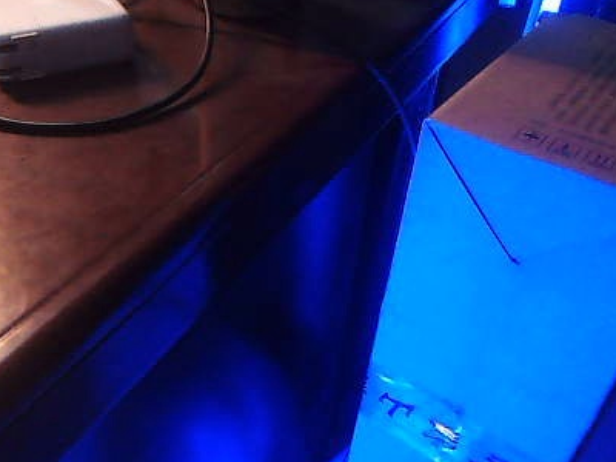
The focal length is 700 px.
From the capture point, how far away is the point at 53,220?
289mm

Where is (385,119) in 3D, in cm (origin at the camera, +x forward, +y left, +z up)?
(46.6, -5.1, 7.3)

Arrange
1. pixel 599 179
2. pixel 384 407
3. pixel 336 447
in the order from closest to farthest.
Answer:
pixel 599 179, pixel 384 407, pixel 336 447

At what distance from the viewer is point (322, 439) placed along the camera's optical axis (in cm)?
95.9

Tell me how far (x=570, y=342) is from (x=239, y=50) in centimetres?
25.1

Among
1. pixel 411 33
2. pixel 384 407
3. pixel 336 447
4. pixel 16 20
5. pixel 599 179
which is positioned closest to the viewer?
pixel 599 179

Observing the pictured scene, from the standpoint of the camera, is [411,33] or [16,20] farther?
[411,33]

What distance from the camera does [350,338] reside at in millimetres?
870

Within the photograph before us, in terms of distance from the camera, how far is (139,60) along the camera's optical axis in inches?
16.04

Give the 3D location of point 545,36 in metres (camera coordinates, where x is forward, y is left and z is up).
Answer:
(0.393, -0.128, 0.105)

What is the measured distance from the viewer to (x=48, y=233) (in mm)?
282

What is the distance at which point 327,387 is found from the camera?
90.2cm

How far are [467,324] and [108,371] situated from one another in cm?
18.1

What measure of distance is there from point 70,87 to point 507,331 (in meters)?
0.262

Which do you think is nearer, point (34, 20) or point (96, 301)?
point (96, 301)

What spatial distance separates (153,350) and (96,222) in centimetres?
5.9

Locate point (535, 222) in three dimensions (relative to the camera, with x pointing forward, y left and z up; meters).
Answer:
(0.308, -0.097, 0.003)

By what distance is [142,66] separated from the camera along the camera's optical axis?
0.402 m

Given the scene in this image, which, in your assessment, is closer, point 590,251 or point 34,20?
point 590,251

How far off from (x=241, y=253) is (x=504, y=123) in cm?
13.4

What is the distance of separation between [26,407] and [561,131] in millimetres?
243

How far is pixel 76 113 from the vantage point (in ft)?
1.172

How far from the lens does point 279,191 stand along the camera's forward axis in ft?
1.180
